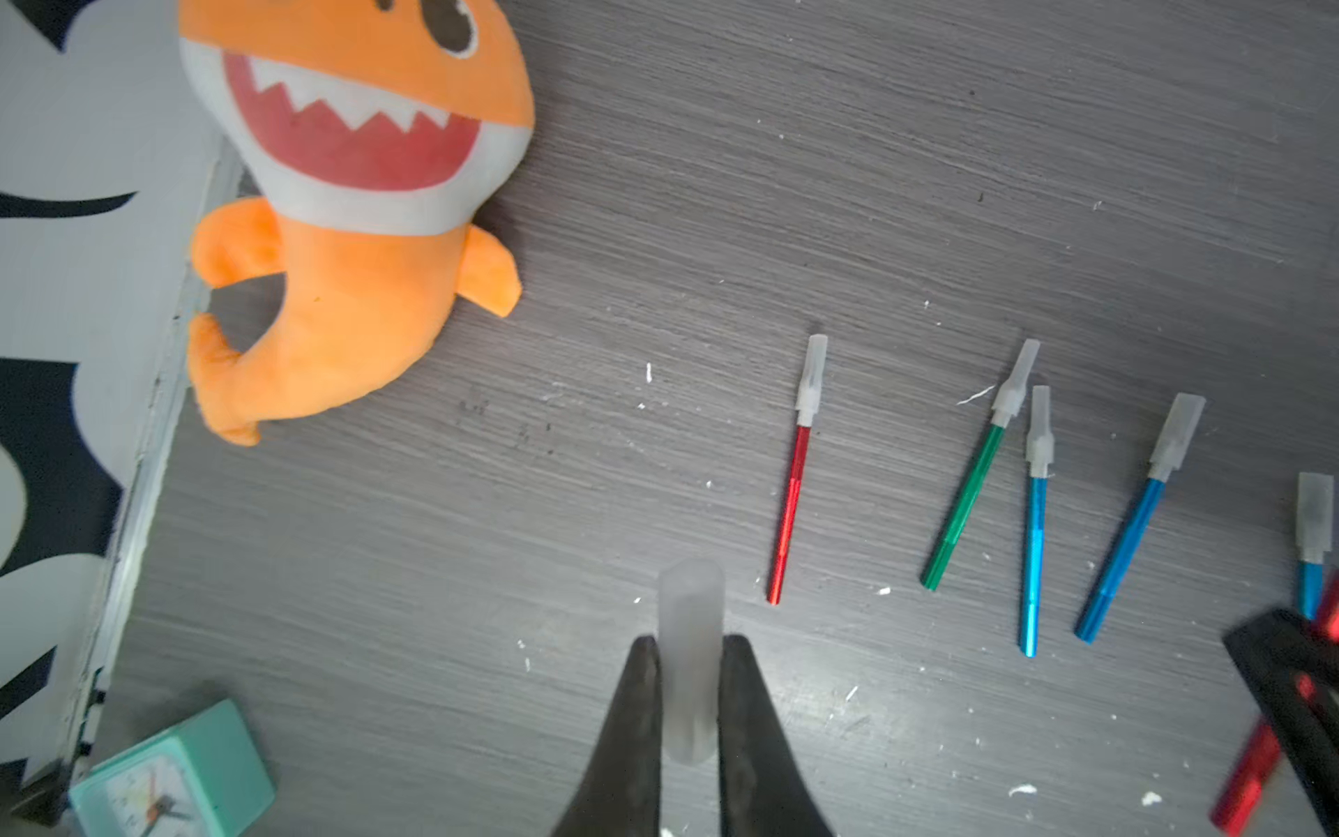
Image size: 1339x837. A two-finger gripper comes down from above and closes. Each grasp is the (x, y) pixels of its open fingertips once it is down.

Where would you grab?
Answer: [[1122, 455], [1190, 478]]

